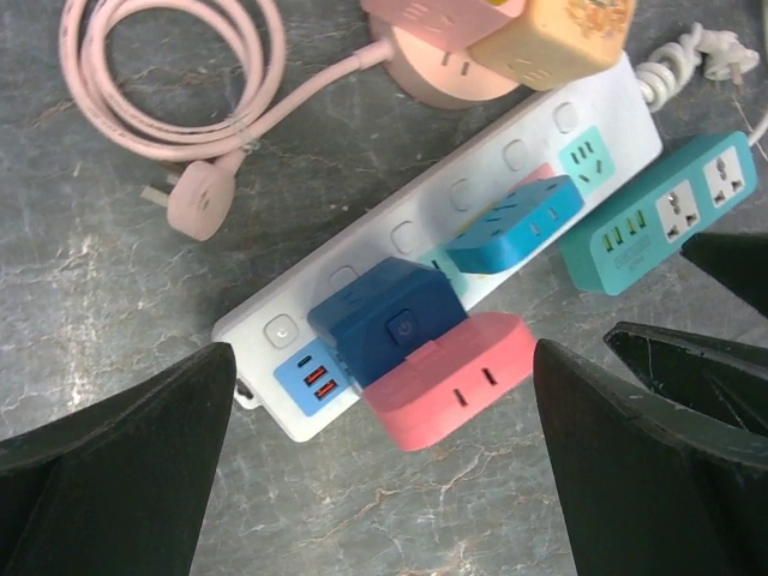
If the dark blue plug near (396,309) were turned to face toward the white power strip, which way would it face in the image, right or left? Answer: right
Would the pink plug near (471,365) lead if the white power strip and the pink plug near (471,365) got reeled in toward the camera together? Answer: yes
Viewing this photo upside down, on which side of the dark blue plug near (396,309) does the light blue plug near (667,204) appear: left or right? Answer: left
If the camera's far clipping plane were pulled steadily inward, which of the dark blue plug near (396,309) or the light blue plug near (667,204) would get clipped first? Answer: the light blue plug
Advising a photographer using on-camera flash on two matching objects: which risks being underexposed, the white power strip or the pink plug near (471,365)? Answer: the white power strip
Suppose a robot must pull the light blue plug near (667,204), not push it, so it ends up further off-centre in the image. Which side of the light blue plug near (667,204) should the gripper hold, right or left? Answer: right
